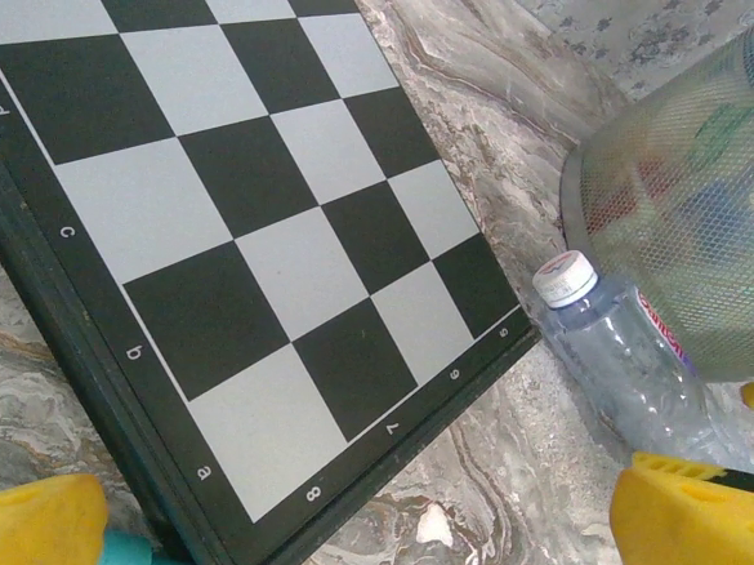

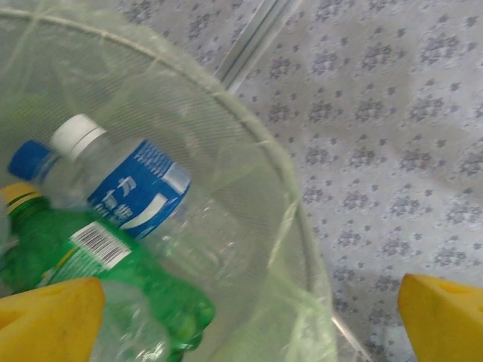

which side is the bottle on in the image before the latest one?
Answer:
right
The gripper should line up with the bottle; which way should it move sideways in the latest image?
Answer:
left
